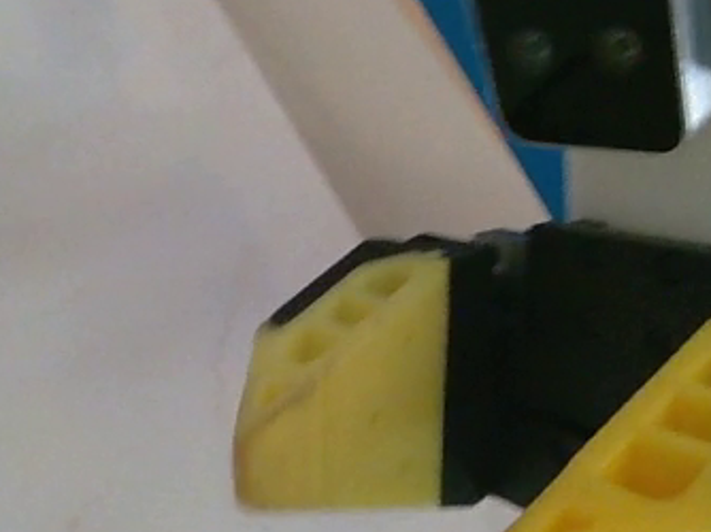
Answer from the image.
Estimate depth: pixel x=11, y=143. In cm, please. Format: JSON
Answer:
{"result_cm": 40.3}
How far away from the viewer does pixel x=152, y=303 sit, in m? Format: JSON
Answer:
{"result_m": 0.432}
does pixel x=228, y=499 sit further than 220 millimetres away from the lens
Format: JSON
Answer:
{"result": true}
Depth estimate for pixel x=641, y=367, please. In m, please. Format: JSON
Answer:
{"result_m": 0.172}
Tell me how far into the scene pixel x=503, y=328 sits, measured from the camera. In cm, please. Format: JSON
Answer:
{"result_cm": 19.4}
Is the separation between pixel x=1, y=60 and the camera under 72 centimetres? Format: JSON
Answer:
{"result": true}
